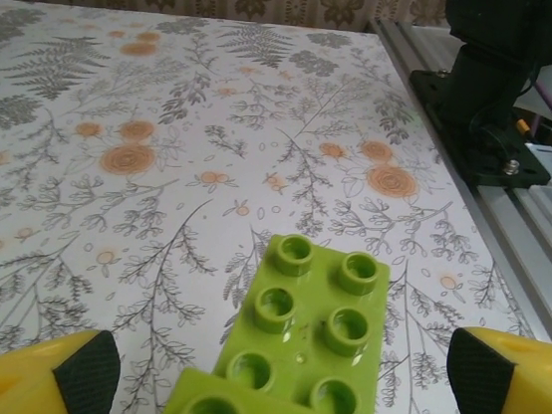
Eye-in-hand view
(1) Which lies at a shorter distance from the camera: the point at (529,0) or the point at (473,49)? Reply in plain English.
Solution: Comparing the point at (529,0) with the point at (473,49), the nearer to the camera is the point at (529,0).
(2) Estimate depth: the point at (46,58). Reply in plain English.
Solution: The depth of the point at (46,58) is 41.0 cm.
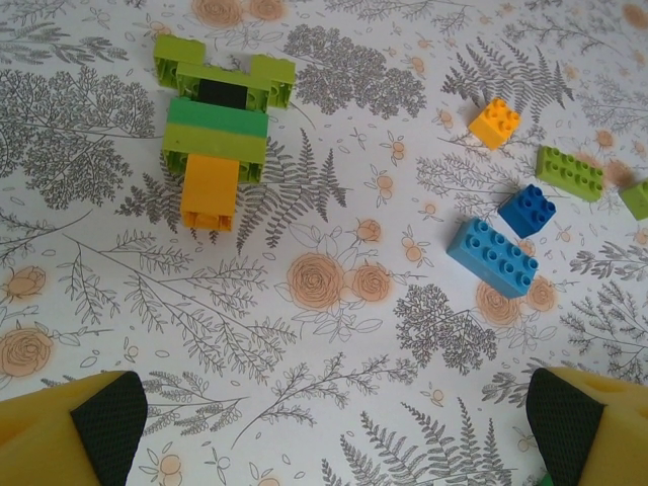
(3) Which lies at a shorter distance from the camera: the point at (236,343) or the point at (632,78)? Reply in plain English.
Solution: Comparing the point at (236,343) with the point at (632,78), the nearer to the camera is the point at (236,343).
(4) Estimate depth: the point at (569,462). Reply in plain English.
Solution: The depth of the point at (569,462) is 7.9 cm.
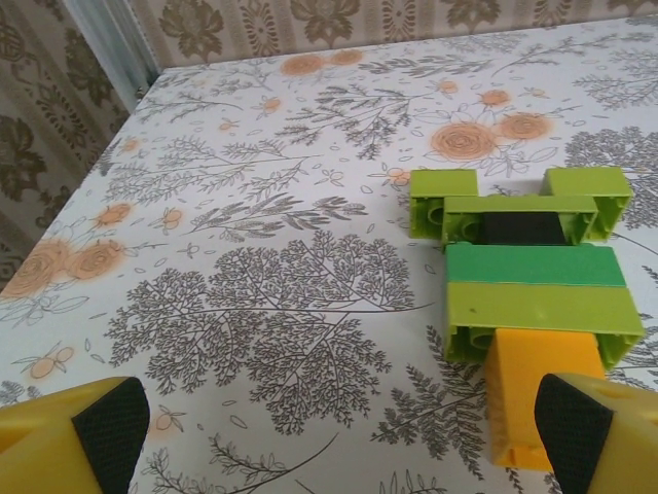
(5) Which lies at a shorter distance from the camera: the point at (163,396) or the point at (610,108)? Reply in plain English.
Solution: Comparing the point at (163,396) with the point at (610,108), the nearer to the camera is the point at (163,396).
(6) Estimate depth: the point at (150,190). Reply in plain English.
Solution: The depth of the point at (150,190) is 27.7 cm.
